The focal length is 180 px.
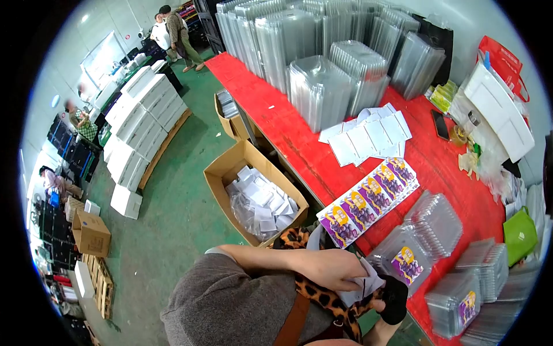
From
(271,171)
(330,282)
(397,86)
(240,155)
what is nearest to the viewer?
(330,282)

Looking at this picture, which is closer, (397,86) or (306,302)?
(306,302)

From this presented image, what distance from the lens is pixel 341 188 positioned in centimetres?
50.3

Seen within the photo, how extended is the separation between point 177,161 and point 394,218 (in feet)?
6.875

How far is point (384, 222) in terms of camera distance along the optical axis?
45.3 cm

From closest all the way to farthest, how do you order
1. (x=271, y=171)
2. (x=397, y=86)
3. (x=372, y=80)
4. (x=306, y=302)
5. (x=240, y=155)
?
(x=306, y=302) < (x=372, y=80) < (x=397, y=86) < (x=271, y=171) < (x=240, y=155)

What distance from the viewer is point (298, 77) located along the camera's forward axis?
48.2cm

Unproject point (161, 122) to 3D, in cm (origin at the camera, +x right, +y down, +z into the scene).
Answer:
(-154.7, -63.6, 166.9)

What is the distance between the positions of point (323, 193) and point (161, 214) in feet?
6.008

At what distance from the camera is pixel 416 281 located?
1.069 ft

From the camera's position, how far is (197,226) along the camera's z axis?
1438 mm

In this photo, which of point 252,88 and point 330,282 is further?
point 252,88

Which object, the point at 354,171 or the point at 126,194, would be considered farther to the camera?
the point at 126,194

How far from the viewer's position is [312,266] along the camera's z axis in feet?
0.866

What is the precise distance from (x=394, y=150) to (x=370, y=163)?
11.1 centimetres

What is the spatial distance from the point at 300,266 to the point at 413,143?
24.10 inches

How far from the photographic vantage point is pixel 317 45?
559 mm

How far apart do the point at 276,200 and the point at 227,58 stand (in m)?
1.049

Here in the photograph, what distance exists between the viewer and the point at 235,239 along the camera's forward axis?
142.5cm

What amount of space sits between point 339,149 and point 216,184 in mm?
926

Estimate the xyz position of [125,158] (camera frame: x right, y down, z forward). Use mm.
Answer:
(-1808, -182, 1318)

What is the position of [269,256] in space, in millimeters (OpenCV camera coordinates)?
(-35, 150, 302)

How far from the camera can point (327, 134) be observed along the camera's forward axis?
58.0 centimetres
